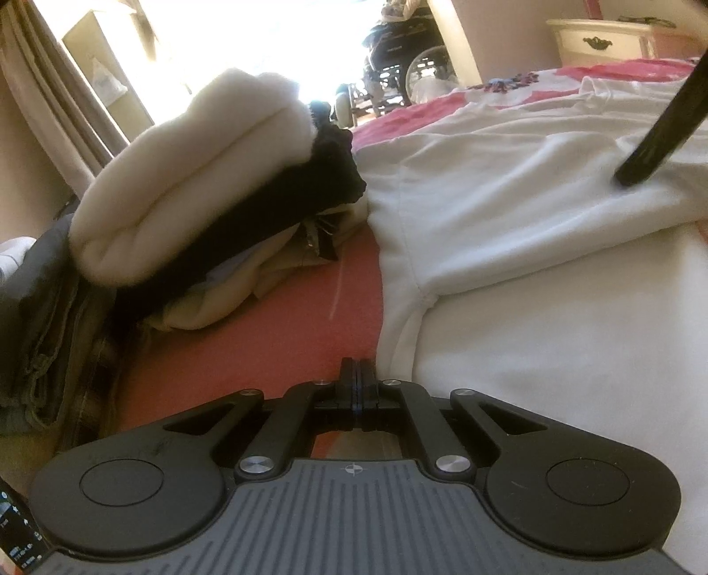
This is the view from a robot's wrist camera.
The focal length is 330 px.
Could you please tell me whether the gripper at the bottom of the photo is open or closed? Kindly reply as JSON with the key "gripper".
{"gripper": "closed"}
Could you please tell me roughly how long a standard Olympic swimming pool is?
50 metres
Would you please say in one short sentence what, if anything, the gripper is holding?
The gripper does not appear to be holding anything.
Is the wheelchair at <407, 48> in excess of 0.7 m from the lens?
Yes
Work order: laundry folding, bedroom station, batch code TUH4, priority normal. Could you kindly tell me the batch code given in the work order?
TUH4
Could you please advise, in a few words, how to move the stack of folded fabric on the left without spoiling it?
Support it from underneath and keep it level.
